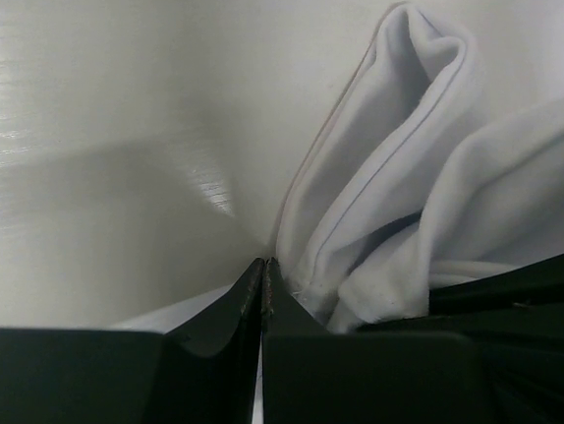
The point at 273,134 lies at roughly 5.1in from the camera.
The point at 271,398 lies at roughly 1.2in from the camera.
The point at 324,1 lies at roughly 4.7in from the camera.
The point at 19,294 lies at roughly 4.3in from the camera.
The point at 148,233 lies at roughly 4.8in from the camera.
